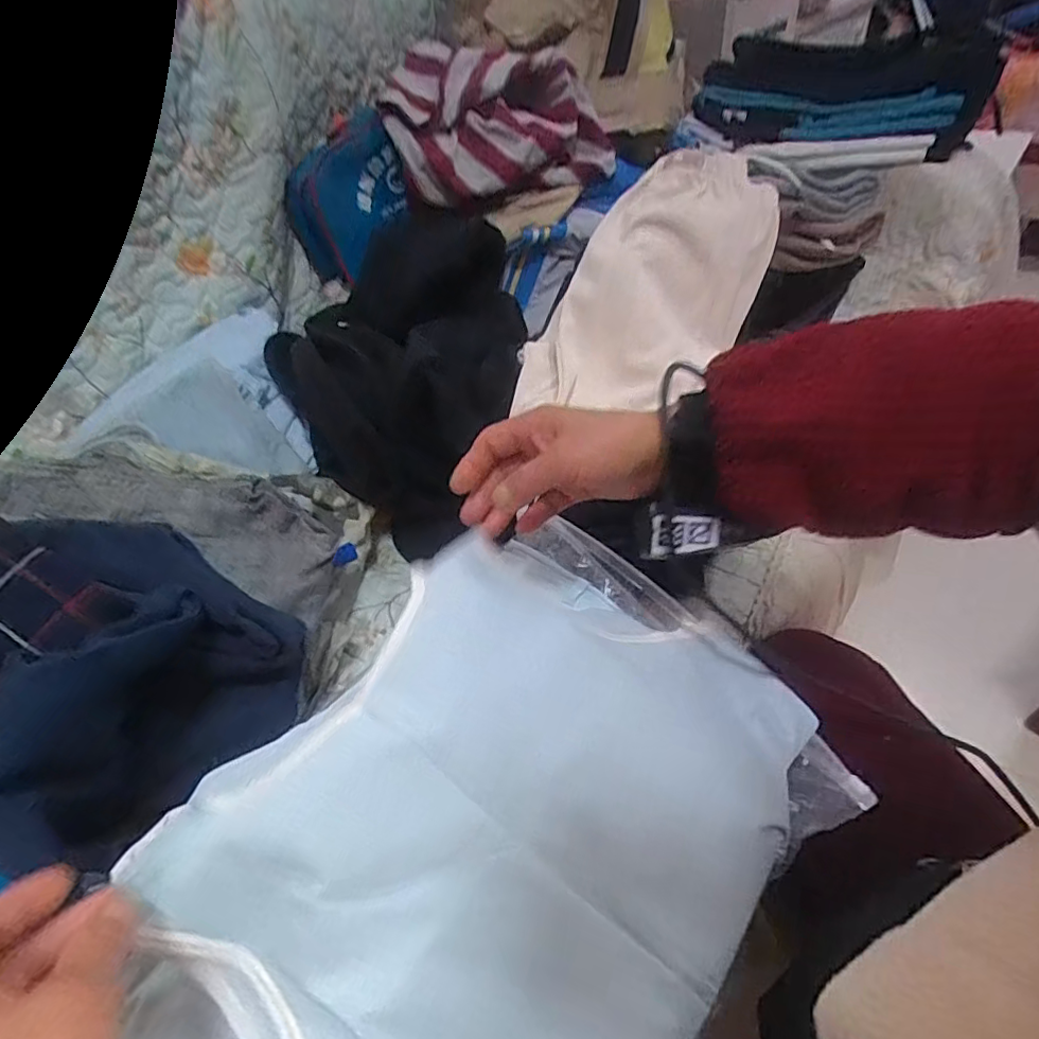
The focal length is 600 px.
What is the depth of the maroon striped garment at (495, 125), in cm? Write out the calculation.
Edge pixels: (382, 123), (601, 125)
True size ≈ 29.5 cm
Size in pixels = √((601 − 382)² + (125 − 123)²) = 219 px
Depth = focal length × true size / size in pixels = 600 × 29.5 / 219 = 80.8 cm
